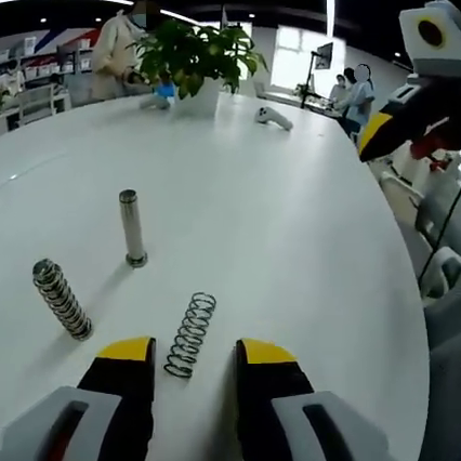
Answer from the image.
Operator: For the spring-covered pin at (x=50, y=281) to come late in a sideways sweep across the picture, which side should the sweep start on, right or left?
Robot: Right
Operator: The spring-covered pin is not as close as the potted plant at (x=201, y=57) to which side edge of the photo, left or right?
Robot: Right
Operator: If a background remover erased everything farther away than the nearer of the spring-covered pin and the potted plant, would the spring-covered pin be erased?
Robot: No
